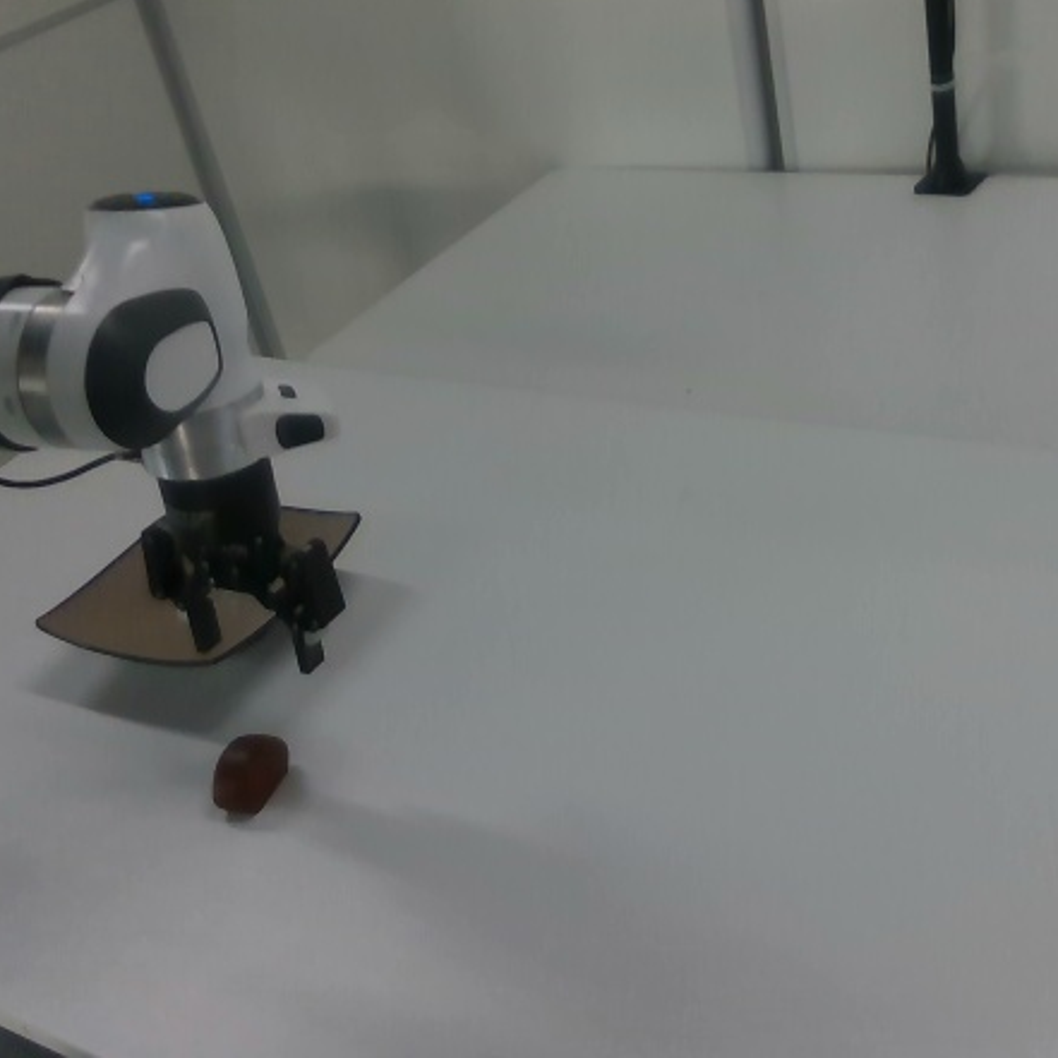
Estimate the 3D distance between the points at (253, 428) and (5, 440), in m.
0.153
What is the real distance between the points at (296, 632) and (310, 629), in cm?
1.1
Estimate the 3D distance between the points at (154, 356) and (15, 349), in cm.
7.7
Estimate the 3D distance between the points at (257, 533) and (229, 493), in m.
0.039
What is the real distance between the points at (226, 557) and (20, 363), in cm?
23.4
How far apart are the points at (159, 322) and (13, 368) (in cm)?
8.5
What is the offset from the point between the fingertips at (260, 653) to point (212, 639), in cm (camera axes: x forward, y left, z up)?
1.5, 4.0, 0.9
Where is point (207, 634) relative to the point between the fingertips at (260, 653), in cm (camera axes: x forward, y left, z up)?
0.9, 4.2, 1.3
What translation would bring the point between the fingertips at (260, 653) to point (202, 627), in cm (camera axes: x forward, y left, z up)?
0.3, 4.4, 1.9
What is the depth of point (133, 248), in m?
0.872
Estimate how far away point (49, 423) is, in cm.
84.5
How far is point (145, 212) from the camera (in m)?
0.883
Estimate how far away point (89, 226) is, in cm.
89.3
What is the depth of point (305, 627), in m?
1.031
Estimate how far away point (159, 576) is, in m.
1.060
